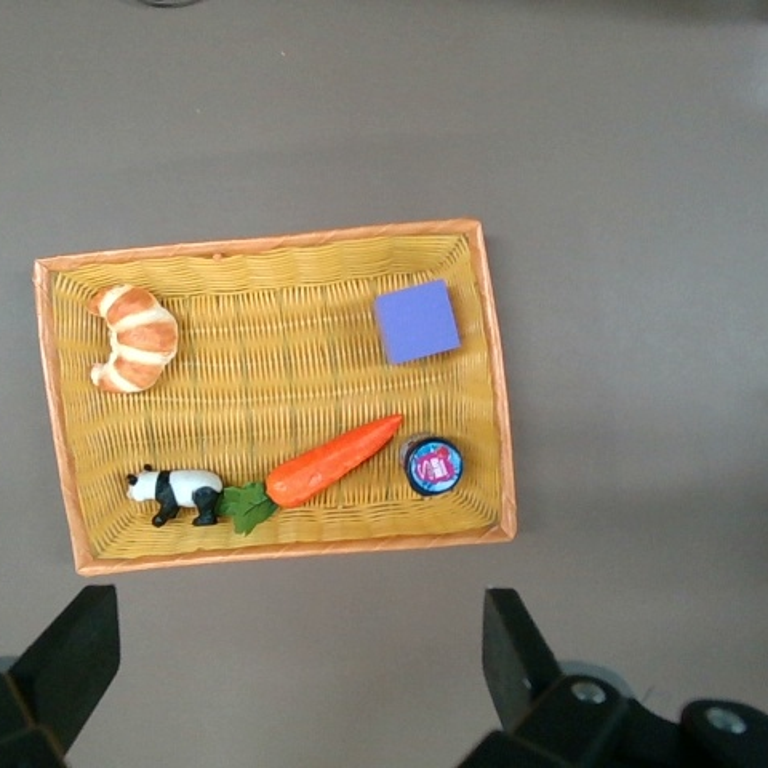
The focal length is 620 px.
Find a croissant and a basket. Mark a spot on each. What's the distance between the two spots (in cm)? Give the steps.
Croissant: at (144, 328), depth ≈ 55.0 cm
Basket: at (279, 368), depth ≈ 59.8 cm
Gap in the image plane ≈ 12.0 cm
Depth gap = 59.8 - 55.0 = 4.8 cm
Distance = sqrt(gap in the image plane^2 + depth gap^2) = sqrt(12.0^2 + 4.8^2) = 12.9 cm
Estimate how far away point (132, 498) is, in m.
0.58
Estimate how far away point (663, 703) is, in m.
0.60
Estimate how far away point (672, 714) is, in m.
0.60
